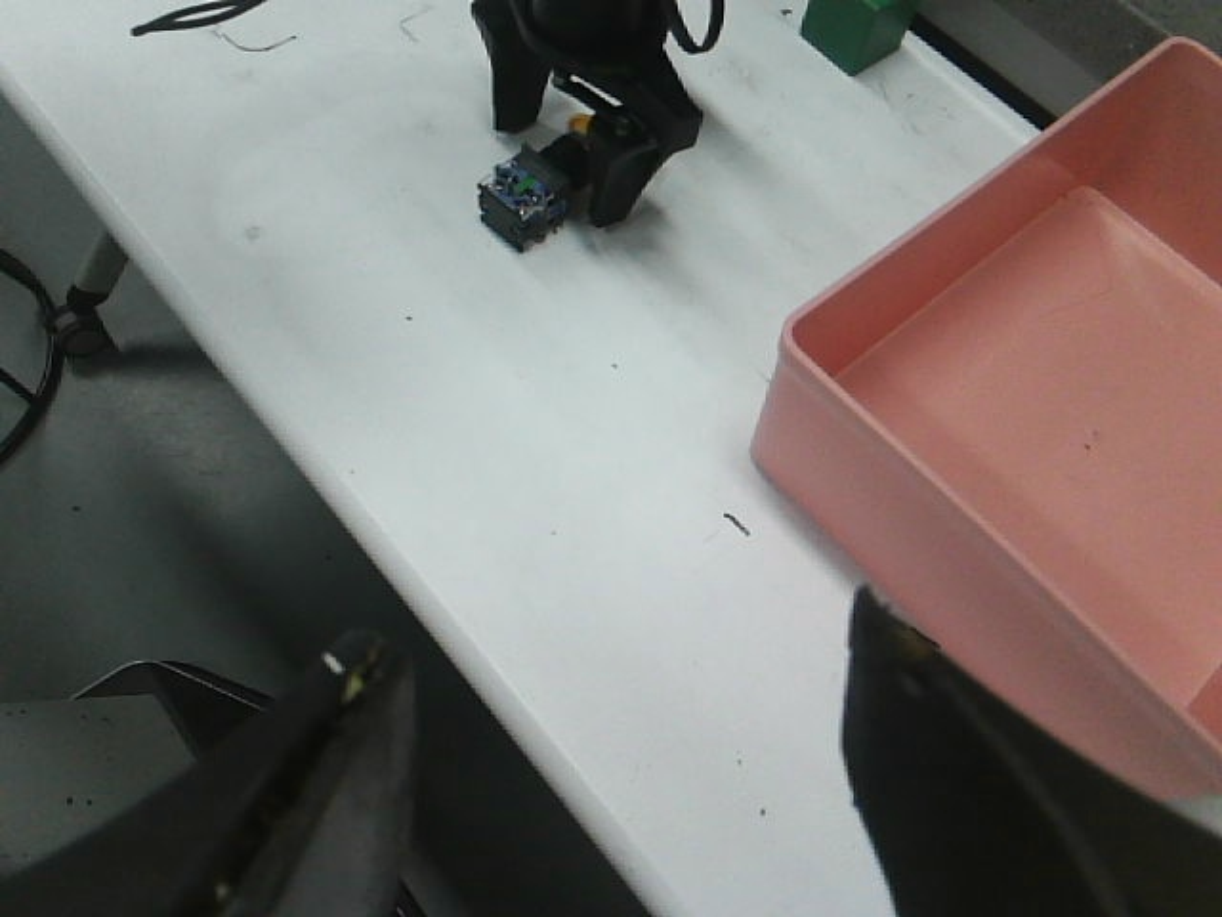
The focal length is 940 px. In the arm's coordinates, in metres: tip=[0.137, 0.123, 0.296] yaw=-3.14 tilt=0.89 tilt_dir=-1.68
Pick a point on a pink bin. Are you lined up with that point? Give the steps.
Pink bin: at (995, 405)
Where the gripper would land, going straight down: (531, 894)
Offset right in the image ≈ 0.229 m
Offset up in the image ≈ 0.223 m
Image right, in the arm's axes = (cos(yaw), sin(yaw)) = (cos(-3.14), sin(-3.14)) = (-1.000, -0.002)
Image up, in the arm's axes = (-sin(yaw), cos(yaw)) = (0.002, -1.000)
Move = offset right · image right + offset up · image up = 0.229 · (-1.000, -0.002) + 0.223 · (0.002, -1.000) = (-0.229, -0.223) m
Goal = tip + move = (0.137, 0.123) + (-0.229, -0.223) = (-0.092, -0.100) m
Distance to move = √((-0.229)² + (-0.223)²) = 0.320 m
Lined up (within 0.02 m)? 0.320 ≥ 0.02, so no
